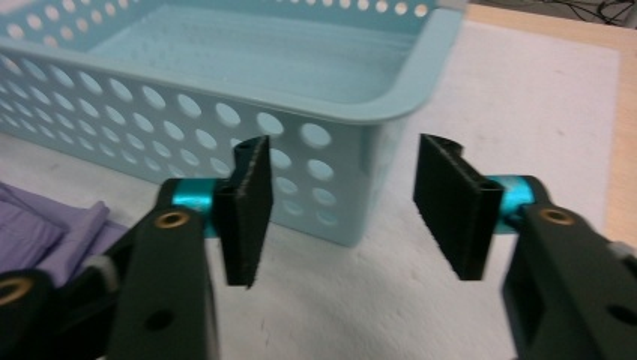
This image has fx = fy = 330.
the point at (128,252) camera depth (cm): 7
the point at (163,215) to the point at (461,89) dist (cm): 21
the point at (461,89) z-depth (cm): 22
the point at (489,183) to the point at (128,252) straight line (cm): 8
nearer to lens (the point at (451,108) / the point at (489,183)): point at (489,183)
camera depth of the point at (163,215) (cm): 7
the point at (455,176) camera distance (cm): 8
